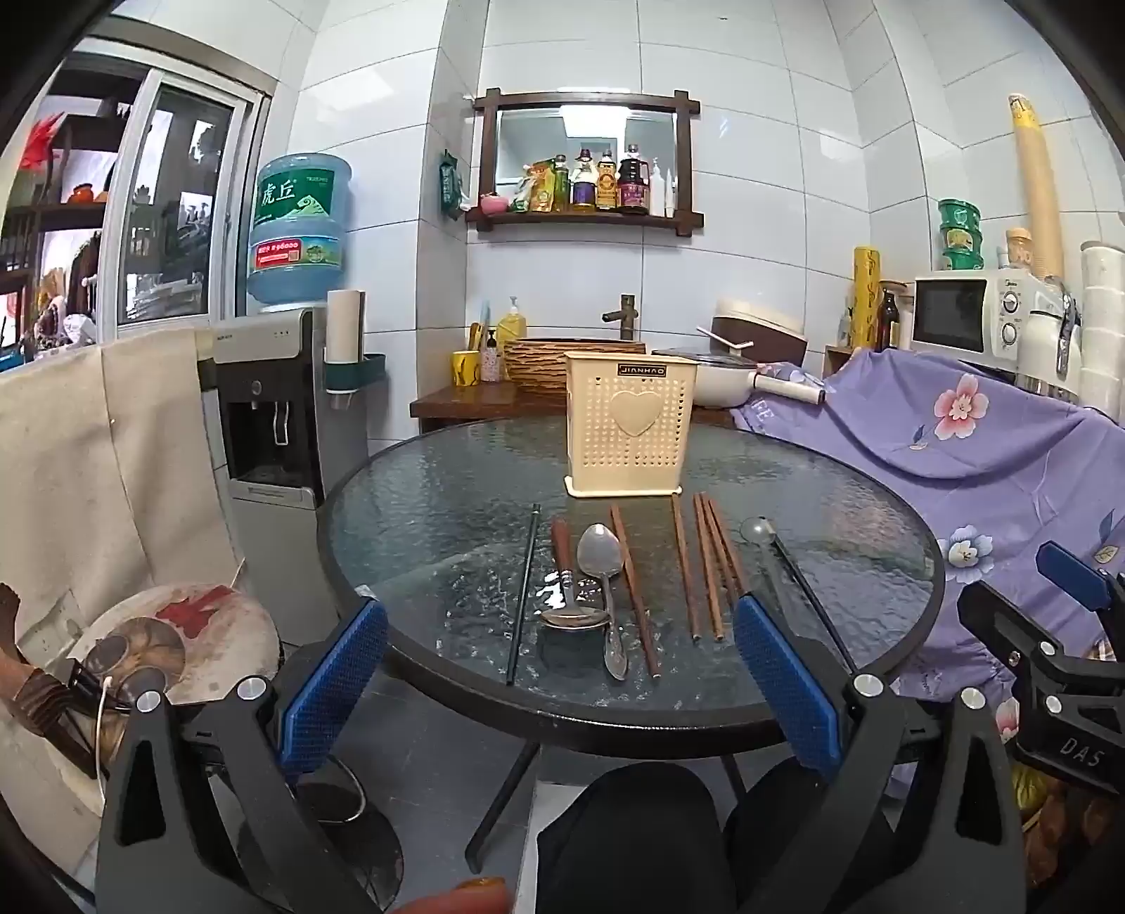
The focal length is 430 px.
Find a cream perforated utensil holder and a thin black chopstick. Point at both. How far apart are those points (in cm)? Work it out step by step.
Cream perforated utensil holder: pixel (626, 404), depth ≈ 45.0 cm
Thin black chopstick: pixel (533, 528), depth ≈ 40.6 cm
Offset in the image plane ≈ 15.7 cm
Depth offset = 45.0 - 40.6 = 4.4 cm
Straight-line distance = √(offset in the image plane² + depth offset²) = √(15.7² + 4.4²) = 16.3 cm
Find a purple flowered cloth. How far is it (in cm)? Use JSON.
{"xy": [912, 410], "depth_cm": 79.3}
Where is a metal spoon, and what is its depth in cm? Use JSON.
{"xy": [599, 550], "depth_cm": 34.3}
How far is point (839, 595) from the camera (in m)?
0.292
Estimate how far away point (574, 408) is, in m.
0.450
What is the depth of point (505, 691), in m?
0.214
